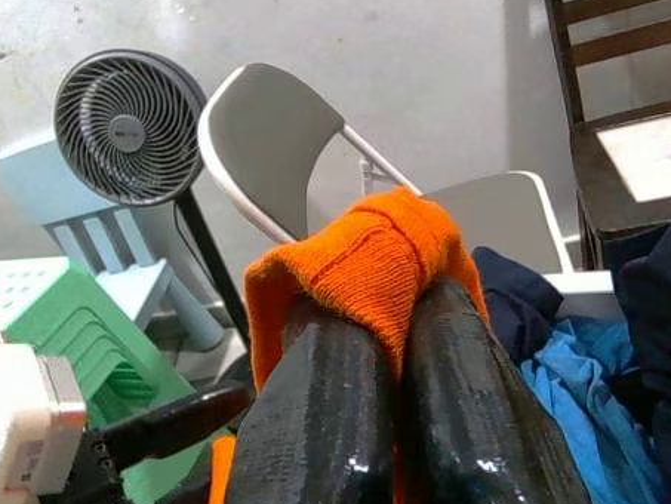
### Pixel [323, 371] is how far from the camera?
6.5 centimetres

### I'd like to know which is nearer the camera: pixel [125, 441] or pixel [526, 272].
Pixel [125, 441]

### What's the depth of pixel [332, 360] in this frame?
6.6 centimetres

